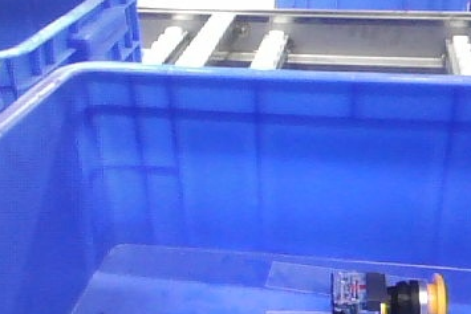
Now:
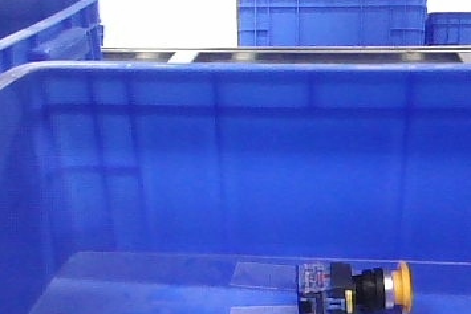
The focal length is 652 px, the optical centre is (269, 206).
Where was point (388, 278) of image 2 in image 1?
[423, 292]
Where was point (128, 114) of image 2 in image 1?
[168, 117]
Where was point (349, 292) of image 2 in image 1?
[384, 305]
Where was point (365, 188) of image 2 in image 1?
[404, 196]
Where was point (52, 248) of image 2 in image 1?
[93, 244]
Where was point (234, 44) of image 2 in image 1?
[271, 4]
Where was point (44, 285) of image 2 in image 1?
[87, 281]
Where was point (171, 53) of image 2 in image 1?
[207, 16]
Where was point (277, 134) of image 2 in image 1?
[317, 141]
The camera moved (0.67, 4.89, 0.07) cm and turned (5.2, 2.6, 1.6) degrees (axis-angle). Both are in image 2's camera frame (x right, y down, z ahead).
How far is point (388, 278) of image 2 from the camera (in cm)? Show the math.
Same point in image 1: (423, 292)
Lens distortion: small
With the camera's turn undone = (423, 292) rotated by (-5.2, -2.6, -1.6) degrees = (397, 348)
Disparity in y = 348 - 278 = 70 px
Pixels from centre = 348 - 206 = 142 px
Depth = (focal length · move down - pixels from centre · move ahead) / disparity = (652 · 4.89 - 142 · 0.07) / 70 = (3188.28 - 9.94) / 70 = 3178.34 / 70 = 45.4 cm
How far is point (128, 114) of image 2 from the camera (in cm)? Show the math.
Same point in image 1: (168, 117)
Lens distortion: small
With the camera's turn undone = (168, 117) rotated by (-5.2, -2.6, -1.6) degrees = (137, 179)
Disparity in y = 179 - 114 = 65 px
Pixels from centre = 179 - 206 = -27 px
Depth = (focal length · move down - pixels from centre · move ahead) / disparity = (652 · 4.89 - (-27) · 0.07) / 65 = (3188.28 - (-1.89)) / 65 = 3190.17 / 65 = 49.1 cm
